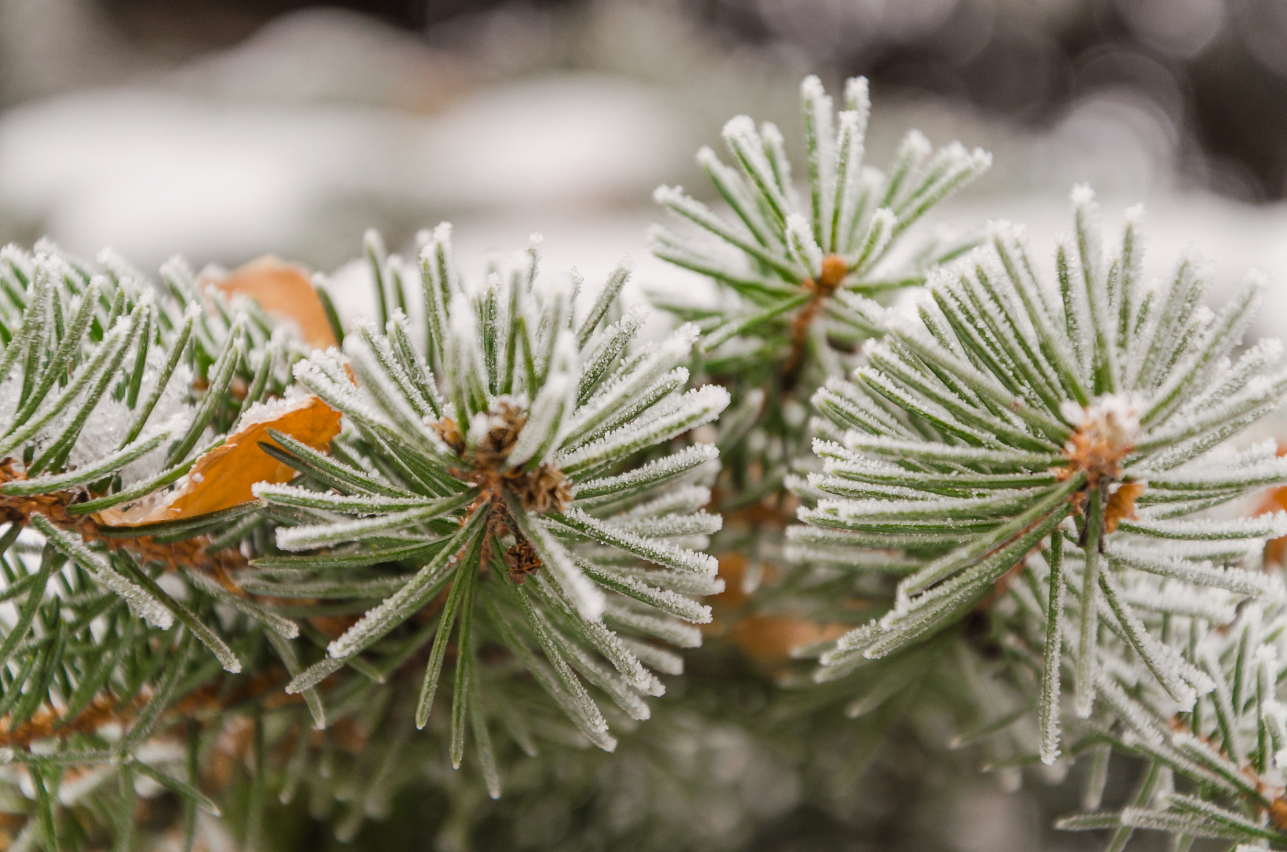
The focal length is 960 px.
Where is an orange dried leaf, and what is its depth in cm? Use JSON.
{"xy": [234, 464], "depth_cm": 10.6}
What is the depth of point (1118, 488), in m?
0.101
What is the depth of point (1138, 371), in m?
0.102
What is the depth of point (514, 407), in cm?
9.6
